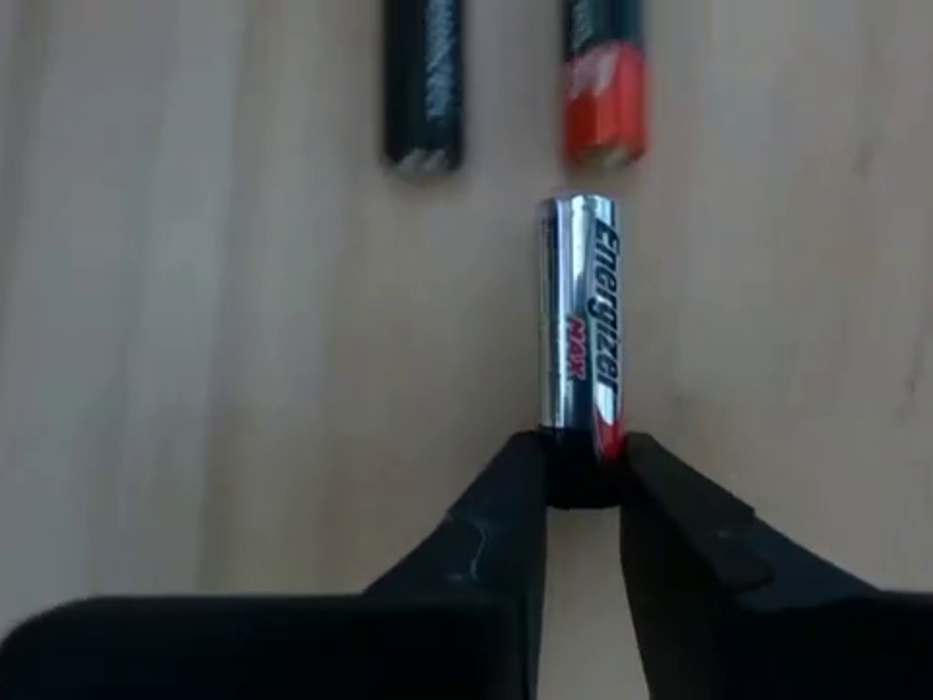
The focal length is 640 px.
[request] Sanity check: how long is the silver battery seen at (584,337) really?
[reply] 3.4 cm
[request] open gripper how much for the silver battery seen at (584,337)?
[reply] 1.1 cm
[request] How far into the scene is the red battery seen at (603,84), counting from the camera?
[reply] 9.1 cm
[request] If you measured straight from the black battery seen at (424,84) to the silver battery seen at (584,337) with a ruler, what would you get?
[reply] 4.2 cm
